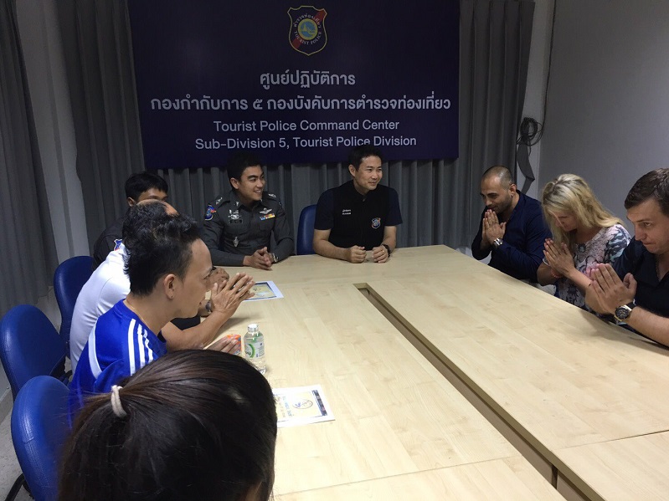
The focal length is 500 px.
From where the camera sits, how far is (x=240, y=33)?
343 cm

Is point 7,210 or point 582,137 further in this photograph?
point 582,137

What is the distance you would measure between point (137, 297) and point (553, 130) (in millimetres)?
3789

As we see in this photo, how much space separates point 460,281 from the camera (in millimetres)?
2424

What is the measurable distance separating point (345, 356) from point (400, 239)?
2.52m

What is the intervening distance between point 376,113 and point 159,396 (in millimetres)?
3498

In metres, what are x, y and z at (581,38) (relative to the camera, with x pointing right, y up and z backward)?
(1.83, 1.57, -3.71)

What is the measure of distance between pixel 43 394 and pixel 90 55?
112 inches

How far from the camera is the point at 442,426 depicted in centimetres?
123

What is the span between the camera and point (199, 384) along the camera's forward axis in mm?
542

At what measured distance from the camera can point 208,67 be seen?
344cm

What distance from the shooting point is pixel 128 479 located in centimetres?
49

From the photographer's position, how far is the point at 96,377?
1.19 meters

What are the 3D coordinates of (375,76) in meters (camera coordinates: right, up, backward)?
(0.30, 1.29, -3.72)

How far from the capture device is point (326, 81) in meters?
3.64

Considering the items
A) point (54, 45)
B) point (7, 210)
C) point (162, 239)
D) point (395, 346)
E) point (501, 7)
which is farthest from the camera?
point (501, 7)

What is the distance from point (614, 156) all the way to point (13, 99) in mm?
3839

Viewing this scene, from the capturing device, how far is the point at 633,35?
10.7 feet

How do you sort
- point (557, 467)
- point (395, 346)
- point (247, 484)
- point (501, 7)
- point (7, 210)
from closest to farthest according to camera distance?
point (247, 484) → point (557, 467) → point (395, 346) → point (7, 210) → point (501, 7)

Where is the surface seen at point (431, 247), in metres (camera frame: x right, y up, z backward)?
(0.61, 0.02, -3.13)

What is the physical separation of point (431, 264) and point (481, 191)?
545 millimetres

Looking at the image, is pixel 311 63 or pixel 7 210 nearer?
pixel 7 210

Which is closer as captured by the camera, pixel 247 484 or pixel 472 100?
pixel 247 484
